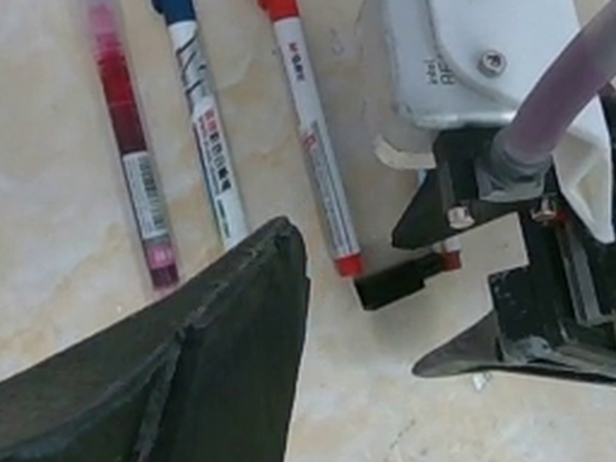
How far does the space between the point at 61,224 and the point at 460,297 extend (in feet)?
0.50

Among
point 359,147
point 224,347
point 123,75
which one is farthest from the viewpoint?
point 359,147

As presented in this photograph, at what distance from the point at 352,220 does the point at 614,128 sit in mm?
137

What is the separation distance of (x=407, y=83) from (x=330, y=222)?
176 mm

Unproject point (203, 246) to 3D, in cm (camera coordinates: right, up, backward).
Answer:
(-3.6, -0.5, -35.2)

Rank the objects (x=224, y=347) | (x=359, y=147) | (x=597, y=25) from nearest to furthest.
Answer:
(x=224, y=347)
(x=597, y=25)
(x=359, y=147)

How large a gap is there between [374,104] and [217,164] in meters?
0.15

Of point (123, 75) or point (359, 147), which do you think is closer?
point (123, 75)

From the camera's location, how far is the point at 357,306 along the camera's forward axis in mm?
367

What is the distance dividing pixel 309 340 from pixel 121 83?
0.376ft

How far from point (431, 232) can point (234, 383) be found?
0.23 meters

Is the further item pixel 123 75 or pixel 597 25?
pixel 123 75

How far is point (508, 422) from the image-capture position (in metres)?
0.38

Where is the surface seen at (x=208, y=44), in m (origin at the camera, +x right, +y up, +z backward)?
(-0.036, 0.070, -0.357)

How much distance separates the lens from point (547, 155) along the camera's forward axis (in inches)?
6.81

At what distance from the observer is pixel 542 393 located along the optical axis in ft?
1.27

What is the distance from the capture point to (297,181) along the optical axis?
0.36m

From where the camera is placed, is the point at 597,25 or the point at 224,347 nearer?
the point at 224,347

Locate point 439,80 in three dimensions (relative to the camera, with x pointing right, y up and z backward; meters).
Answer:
(0.026, 0.030, -0.185)

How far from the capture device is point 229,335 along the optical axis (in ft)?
0.37

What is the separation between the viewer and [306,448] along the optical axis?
1.179 feet

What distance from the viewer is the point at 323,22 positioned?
36.9 centimetres

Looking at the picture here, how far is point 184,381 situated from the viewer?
0.10 m
